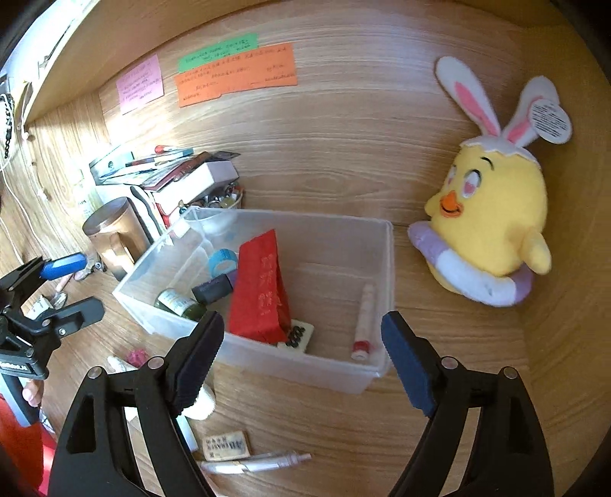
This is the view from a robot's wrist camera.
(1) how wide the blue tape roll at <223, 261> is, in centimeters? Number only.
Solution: 3.7
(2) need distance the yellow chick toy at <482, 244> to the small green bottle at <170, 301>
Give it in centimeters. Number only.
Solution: 30.2
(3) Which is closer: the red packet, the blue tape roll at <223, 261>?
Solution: red packet
